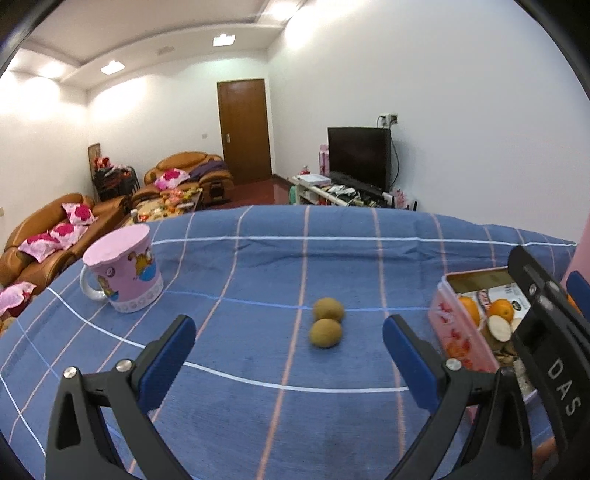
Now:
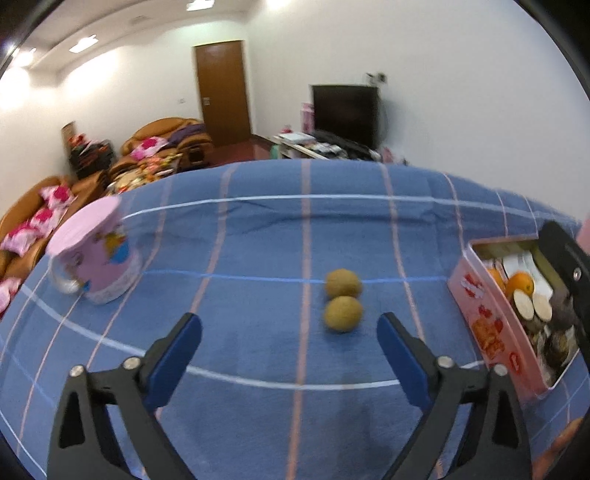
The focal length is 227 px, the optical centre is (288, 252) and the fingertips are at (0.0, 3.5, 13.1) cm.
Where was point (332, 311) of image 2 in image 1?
[315, 330]
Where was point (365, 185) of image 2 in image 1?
[357, 228]
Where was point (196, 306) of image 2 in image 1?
[207, 321]
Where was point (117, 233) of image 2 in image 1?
[147, 256]
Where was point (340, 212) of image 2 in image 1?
[334, 252]
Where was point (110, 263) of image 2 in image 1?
[137, 280]
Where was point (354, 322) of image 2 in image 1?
[334, 341]
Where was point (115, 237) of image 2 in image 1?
[145, 259]
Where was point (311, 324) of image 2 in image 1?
[299, 340]
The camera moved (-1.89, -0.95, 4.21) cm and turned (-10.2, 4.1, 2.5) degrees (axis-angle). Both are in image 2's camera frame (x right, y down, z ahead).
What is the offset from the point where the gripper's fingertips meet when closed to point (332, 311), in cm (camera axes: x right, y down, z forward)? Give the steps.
In image 1: (315, 330)
Lens distortion: small
Corrected for the turn = (315, 330) rotated by (10.2, -4.1, -2.5) degrees = (300, 286)
Shift in x = 300 - 332 = -32 px
Pixels from centre = 300 - 288 = 12 px
Depth = (focal length × move right - pixels from centre × move ahead) / shift = (227 × (-1.89) - 12 × 4.21) / (-32) = (-429.03 - 50.52) / (-32) = -479.55 / (-32) = 15.0 cm
Right of the camera ≈ 3.1 cm
Down from the camera ≈ 4.0 cm
Offset = (right, down, depth) - fingertips = (3.1, 4.0, 15.0) - (0.0, 3.5, 13.1) = (3.1, 0.5, 1.9) cm
Between the fingers? no
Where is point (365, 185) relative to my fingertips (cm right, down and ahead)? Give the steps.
In image 1: (357, 228)
Lens distortion: too large to triangulate
Depth by eye ≈ 22.1 cm
Right of the camera ≈ 8.1 cm
Down from the camera ≈ -7.0 cm
Offset = (right, down, depth) - fingertips = (8.1, -7.0, 22.1) - (0.0, 3.5, 13.1) = (8.1, -10.5, 9.0) cm
Between the fingers? no
